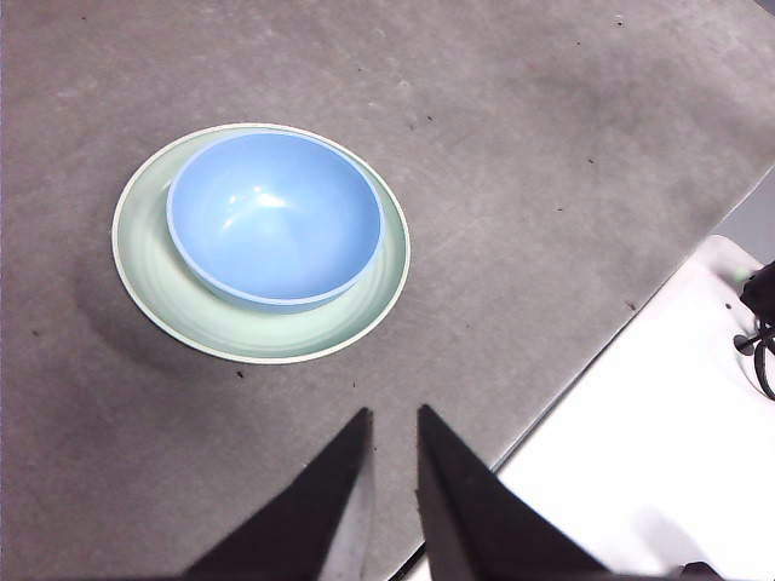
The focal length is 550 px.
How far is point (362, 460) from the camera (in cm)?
9.8
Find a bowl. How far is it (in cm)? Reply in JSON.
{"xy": [275, 216], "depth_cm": 41.3}
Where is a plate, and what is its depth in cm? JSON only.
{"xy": [375, 283], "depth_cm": 39.8}
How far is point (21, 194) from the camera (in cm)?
38.1
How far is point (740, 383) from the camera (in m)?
0.451
